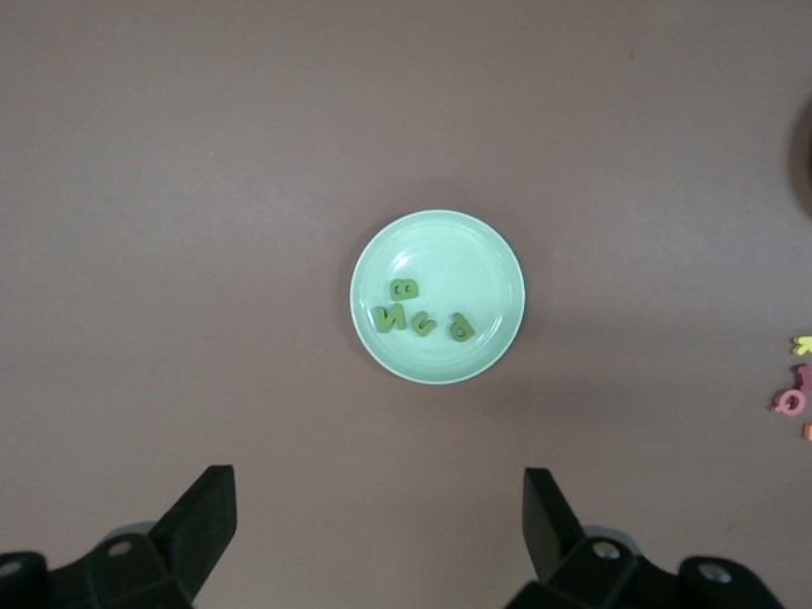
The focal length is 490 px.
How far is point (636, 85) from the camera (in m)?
0.569
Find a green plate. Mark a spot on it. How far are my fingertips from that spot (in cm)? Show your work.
Where the fingertips would meet: at (379, 495), depth ≈ 16.4 cm
Green plate: at (438, 284), depth ≈ 58.5 cm
Ahead = object depth − fingertip depth = 58.5 − 16.4 = 42.1 cm
Right of the fingertips ≈ 4.4 cm
Down from the fingertips ≈ -9.2 cm
Straight-line distance = √(ahead² + right² + down²) = √(42.1² + 4.4² + (-9.2)²) = 43.3 cm
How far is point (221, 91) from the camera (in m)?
0.559
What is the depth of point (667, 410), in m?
0.612
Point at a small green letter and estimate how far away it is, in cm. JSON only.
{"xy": [461, 329], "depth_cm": 58.6}
